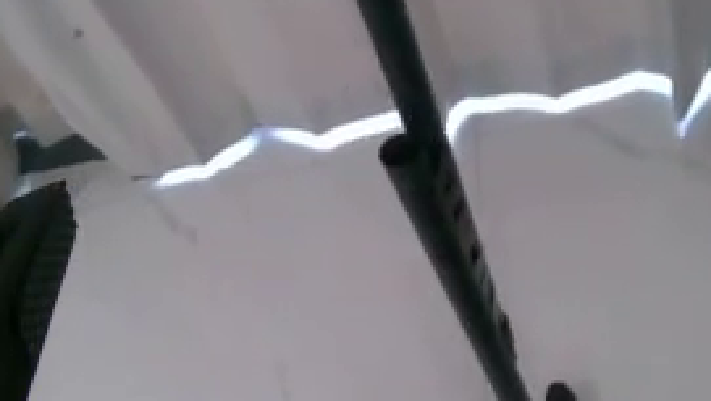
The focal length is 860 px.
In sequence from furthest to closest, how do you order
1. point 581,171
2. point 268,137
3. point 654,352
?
point 268,137
point 581,171
point 654,352

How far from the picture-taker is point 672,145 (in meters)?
1.26

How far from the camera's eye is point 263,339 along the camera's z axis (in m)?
1.29

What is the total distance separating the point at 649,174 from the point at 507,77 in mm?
261

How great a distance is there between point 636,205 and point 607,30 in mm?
258

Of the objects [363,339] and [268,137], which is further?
[268,137]

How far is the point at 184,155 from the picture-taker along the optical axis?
151.1 cm

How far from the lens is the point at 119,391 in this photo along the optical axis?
130.8cm

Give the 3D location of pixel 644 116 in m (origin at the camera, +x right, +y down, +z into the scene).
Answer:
(0.429, -0.124, 1.301)

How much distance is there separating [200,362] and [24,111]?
633 millimetres

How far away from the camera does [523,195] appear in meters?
1.29

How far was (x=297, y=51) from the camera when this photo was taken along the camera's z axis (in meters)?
1.33

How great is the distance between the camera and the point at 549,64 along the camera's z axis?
1.32 m

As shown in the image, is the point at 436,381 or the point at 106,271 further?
the point at 106,271

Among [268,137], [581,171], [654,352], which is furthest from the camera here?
[268,137]

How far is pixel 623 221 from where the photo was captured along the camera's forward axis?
1224 mm

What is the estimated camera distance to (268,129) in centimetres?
150.9

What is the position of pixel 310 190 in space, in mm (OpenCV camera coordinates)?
(-77, -15, 1427)

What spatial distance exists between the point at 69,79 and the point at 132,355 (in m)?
0.45

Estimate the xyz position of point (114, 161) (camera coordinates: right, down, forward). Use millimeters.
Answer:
(-438, -69, 1536)

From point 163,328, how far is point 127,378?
9.6 centimetres

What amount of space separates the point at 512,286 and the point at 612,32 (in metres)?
0.40

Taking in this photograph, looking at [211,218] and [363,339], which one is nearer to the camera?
[363,339]
